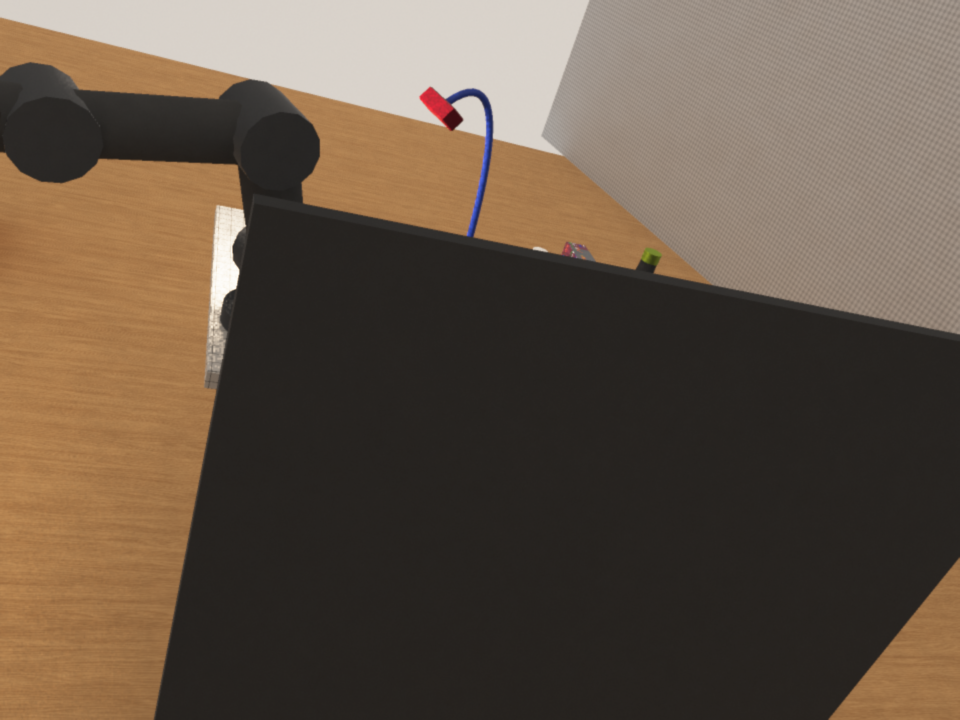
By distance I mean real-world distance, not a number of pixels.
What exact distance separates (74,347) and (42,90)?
70.47 inches

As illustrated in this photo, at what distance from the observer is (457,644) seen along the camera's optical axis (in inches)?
41.46

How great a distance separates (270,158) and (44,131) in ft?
0.836

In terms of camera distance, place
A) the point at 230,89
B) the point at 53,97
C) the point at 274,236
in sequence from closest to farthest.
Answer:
the point at 274,236
the point at 53,97
the point at 230,89

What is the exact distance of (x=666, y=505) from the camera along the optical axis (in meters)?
0.997

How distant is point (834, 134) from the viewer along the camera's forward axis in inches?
164.13

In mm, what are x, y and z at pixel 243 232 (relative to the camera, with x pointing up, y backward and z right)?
(185, -1233, -344)

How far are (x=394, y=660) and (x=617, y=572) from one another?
0.967 feet

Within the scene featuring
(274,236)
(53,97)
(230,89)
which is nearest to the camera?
(274,236)

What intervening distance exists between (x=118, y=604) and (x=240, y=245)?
3.451 feet

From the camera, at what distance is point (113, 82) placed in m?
4.606

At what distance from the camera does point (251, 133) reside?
104.0 centimetres

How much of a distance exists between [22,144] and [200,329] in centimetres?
195.0

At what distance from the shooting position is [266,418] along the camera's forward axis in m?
0.799

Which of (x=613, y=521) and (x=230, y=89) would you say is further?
(x=230, y=89)

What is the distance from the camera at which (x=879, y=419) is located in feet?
3.275

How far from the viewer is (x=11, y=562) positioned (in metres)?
1.873

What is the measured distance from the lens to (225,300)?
1250 millimetres

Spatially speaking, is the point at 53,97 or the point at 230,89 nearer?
the point at 53,97

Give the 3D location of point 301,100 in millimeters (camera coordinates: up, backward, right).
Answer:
(1647, -5384, -1133)

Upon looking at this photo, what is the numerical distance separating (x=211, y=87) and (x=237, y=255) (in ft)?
14.034

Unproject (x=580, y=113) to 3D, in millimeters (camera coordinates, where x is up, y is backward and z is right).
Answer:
(1762, -6067, 718)

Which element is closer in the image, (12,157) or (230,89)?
(12,157)
